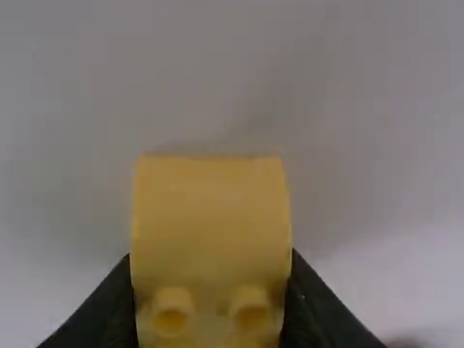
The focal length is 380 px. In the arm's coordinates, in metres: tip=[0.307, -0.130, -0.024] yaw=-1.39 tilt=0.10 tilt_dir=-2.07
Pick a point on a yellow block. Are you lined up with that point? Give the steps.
Yellow block: pixel (211, 222)
Going straight down, the gripper lands at: (211, 270)
Error right in the picture ≈ 0.000 m
Error up in the picture ≈ 0.025 m
Picture right, in the arm's axes = (cos(yaw), sin(yaw)) = (cos(-1.39), sin(-1.39)) = (0.180, -0.984)
Picture up, in the arm's axes = (-sin(yaw), cos(yaw)) = (0.984, 0.180)
Move = error right × picture right + error up × picture up = 0.000 × (0.180, -0.984) + 0.025 × (0.984, 0.180) = (0.025, 0.004) m
Goal = tip + move = (0.307, -0.130) + (0.025, 0.004) = (0.332, -0.126) m
Distance to move = √(0.025² + 0.004²) = 0.025 m
Lined up (within 0.02 m)? 0.025 ≥ 0.02, so no
